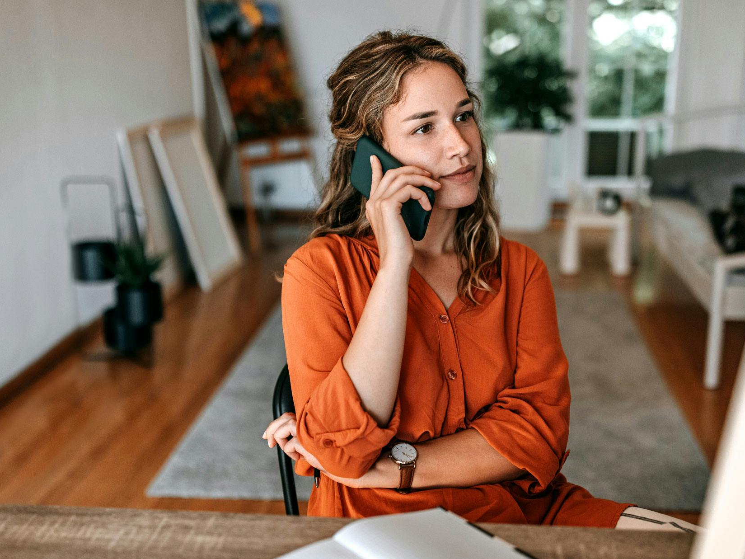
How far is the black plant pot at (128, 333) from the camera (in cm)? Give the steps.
Edge pixels: (103, 331), (152, 331)
Physical size ≈ 20.5 cm
Size in the image = 152 - 103 = 49 px
Focal length ≈ 810 px
Depth = focal length × physical size / size in the image = 810 × 20.5 / 49 = 338.9 cm
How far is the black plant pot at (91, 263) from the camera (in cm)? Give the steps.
Edge pixels: (72, 259), (115, 259)
Physical size ≈ 17.4 cm
Size in the image = 115 - 72 = 43 px
Depth = focal length × physical size / size in the image = 810 × 17.4 / 43 = 327.8 cm
